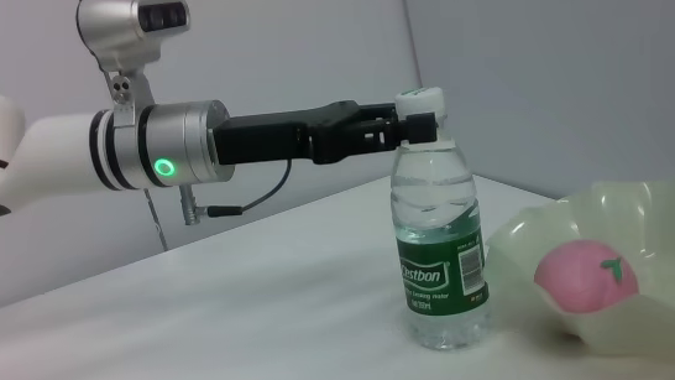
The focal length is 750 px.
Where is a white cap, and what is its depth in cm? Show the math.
Position in the image: (418, 95)
Endpoints: (397, 110), (443, 105)
Span in the image = √((443 - 397)² + (110 - 105)²) = 46 px
True span ≈ 3.0 cm
Depth = focal length · true span / span in the image = 750 · 3.0 / 46 = 48.9 cm
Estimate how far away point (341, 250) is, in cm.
76.3
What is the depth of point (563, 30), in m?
0.678
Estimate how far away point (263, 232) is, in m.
0.865
